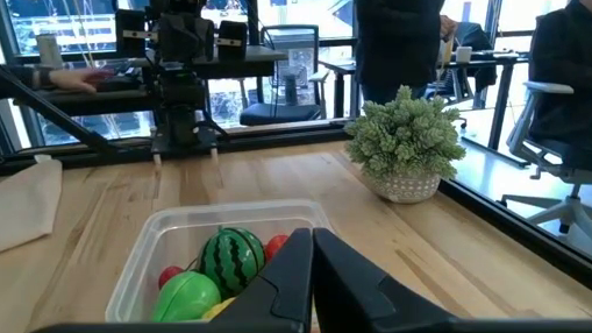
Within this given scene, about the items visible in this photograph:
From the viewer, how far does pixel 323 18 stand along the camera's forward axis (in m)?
2.950

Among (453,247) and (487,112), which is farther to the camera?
(487,112)

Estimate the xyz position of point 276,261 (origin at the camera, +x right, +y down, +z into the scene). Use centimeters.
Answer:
(-0.4, 2.1, 8.2)

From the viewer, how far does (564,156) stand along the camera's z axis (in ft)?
5.776

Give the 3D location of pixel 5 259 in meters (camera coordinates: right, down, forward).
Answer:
(-0.331, 0.105, 0.406)

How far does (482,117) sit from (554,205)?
62.45 inches

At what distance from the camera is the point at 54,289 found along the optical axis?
13.98 inches

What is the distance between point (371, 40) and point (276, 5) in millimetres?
1646

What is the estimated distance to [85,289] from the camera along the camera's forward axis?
355mm

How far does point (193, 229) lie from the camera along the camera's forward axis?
0.367 meters

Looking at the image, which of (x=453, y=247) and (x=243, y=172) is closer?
(x=453, y=247)

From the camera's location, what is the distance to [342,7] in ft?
9.727

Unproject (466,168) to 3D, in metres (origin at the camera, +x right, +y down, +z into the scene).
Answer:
(1.326, 0.017, 3.011)

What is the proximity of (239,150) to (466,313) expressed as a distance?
536mm

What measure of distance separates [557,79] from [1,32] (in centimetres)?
327.3

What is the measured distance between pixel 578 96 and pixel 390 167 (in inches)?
65.47

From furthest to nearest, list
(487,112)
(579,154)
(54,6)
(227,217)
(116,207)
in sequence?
(487,112)
(54,6)
(579,154)
(116,207)
(227,217)

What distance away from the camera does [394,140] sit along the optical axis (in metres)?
0.472

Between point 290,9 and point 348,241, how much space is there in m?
2.752

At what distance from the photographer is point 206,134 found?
743 mm

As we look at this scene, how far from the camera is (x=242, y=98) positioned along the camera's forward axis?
279.5 cm

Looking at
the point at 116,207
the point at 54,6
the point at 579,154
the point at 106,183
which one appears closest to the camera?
the point at 116,207

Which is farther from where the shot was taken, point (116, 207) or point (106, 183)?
point (106, 183)
